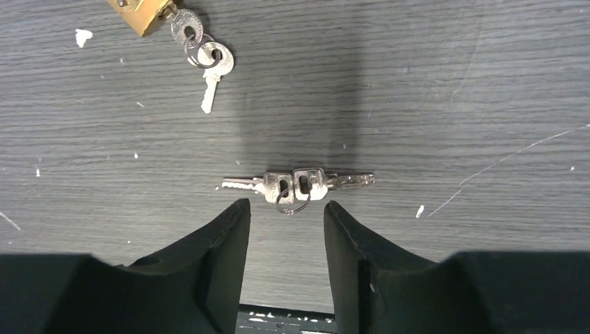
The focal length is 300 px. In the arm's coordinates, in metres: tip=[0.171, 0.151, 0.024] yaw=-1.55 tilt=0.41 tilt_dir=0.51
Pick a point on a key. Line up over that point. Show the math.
Key: pixel (269, 184)
Spot straight below the gripper: (290, 192)
Gap right in the image ≈ -0.012 m
Gap up in the image ≈ 0.003 m
Image right, in the arm's axes = (cos(yaw), sin(yaw)) = (cos(-1.55), sin(-1.55)) = (0.021, -1.000)
Image up, in the arm's axes = (-sin(yaw), cos(yaw)) = (1.000, 0.021)
Move = gap right · image right + gap up · image up = -0.012 · (0.021, -1.000) + 0.003 · (1.000, 0.021) = (0.003, 0.012) m
Target = tip + move = (0.171, 0.151) + (0.003, 0.012) = (0.174, 0.163) m
Distance to move = √(0.003² + 0.012²) = 0.012 m
Lined up before the move (within 0.02 m)? 0.012 < 0.02, so yes
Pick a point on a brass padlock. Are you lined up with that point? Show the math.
Brass padlock: pixel (142, 19)
Spot straight below the gripper: (290, 192)
Gap right in the image ≈ -0.057 m
Gap up in the image ≈ 0.083 m
Image right, in the arm's axes = (cos(yaw), sin(yaw)) = (cos(-1.55), sin(-1.55)) = (0.021, -1.000)
Image up, in the arm's axes = (-sin(yaw), cos(yaw)) = (1.000, 0.021)
Move = gap right · image right + gap up · image up = -0.057 · (0.021, -1.000) + 0.083 · (1.000, 0.021) = (0.082, 0.059) m
Target = tip + move = (0.171, 0.151) + (0.082, 0.059) = (0.253, 0.210) m
Distance to move = √(0.082² + 0.059²) = 0.101 m
Lined up (within 0.02 m)? 0.101 ≥ 0.02, so no
